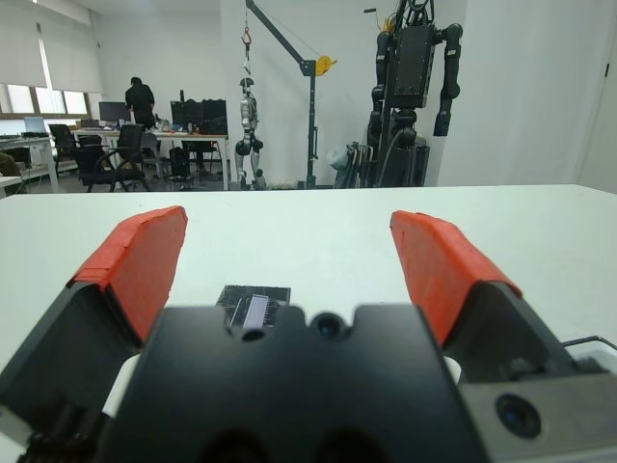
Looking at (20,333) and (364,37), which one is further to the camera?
(364,37)

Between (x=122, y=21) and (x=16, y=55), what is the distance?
1213mm

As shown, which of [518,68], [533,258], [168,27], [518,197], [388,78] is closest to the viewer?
[533,258]

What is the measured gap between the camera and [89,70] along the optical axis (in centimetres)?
378.2

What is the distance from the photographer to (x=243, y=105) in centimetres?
268.3

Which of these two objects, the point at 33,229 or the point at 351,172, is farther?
the point at 351,172

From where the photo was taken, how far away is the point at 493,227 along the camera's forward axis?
449 millimetres

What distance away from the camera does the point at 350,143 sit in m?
3.140

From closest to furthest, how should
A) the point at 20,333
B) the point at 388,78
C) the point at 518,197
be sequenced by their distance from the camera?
the point at 20,333 → the point at 518,197 → the point at 388,78

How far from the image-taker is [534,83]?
2.479 m

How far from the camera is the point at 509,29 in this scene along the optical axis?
2321 millimetres

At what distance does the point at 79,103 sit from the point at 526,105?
506.5 centimetres

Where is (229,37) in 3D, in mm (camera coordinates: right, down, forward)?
(-551, -1881, 2650)

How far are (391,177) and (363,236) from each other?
78.69 inches

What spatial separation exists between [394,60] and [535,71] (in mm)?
1766

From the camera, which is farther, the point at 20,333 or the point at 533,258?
the point at 533,258

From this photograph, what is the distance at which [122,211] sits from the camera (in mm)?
496

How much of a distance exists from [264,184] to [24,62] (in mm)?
2940

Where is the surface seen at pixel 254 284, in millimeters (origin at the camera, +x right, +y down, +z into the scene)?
(-34, 41, 283)

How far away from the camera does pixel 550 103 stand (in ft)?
8.344

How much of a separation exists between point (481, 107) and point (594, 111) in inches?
42.94

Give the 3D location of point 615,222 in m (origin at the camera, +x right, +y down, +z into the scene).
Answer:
(0.573, -0.035, 0.489)

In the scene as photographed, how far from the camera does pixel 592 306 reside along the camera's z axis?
253mm
